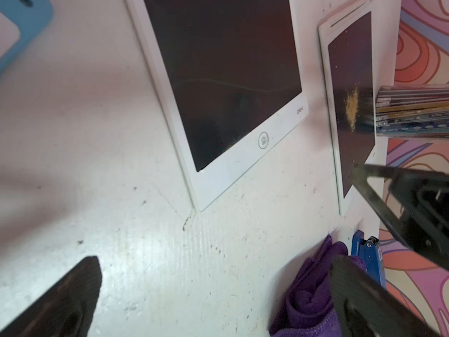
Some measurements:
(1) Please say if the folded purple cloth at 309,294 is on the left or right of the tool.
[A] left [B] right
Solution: B
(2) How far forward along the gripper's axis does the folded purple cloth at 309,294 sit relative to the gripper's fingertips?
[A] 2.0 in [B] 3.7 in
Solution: B
